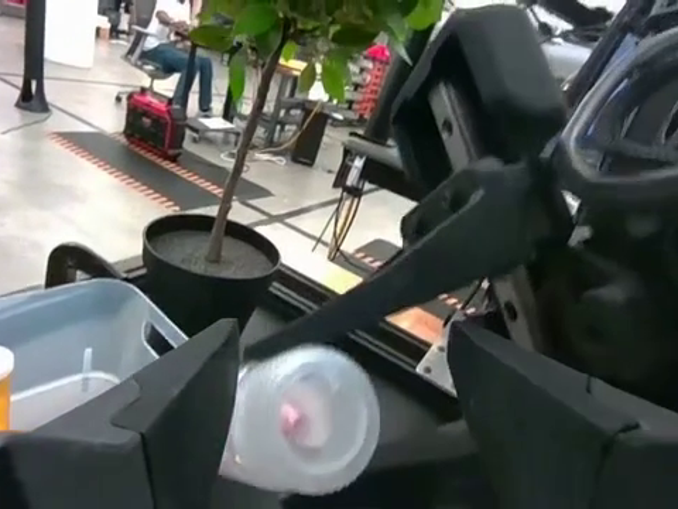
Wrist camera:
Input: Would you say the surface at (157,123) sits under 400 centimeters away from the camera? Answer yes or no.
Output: Yes
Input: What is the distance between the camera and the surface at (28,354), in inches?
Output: It's about 12.3 inches away.
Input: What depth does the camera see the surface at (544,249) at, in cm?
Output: I'd say 12.3 centimeters.
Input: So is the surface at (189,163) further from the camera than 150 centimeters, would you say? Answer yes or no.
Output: Yes
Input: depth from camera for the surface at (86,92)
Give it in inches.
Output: 162.2 inches.
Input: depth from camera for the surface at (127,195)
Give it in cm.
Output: Approximately 262.9 centimeters.
